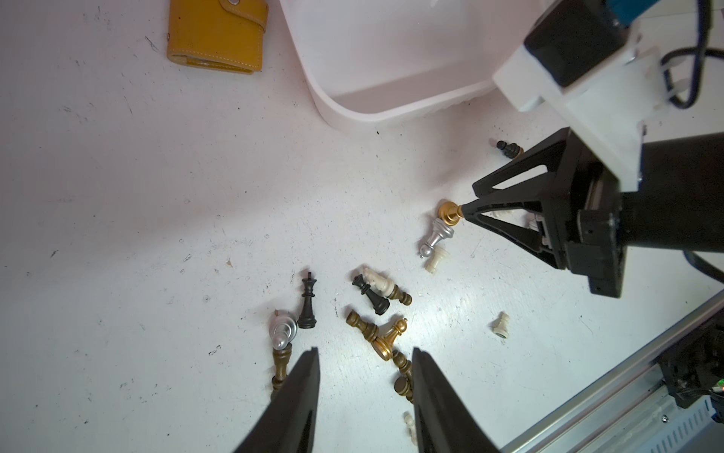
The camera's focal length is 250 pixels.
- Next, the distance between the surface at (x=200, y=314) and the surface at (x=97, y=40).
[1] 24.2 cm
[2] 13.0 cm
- 1
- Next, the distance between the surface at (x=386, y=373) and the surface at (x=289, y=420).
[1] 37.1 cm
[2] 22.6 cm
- 2
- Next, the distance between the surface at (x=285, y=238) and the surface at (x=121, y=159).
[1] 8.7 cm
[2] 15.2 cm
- 2
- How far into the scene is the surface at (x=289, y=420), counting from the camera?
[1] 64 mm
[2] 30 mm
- 1
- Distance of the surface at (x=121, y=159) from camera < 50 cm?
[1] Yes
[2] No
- 1
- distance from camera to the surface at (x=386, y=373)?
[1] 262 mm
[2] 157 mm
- 1
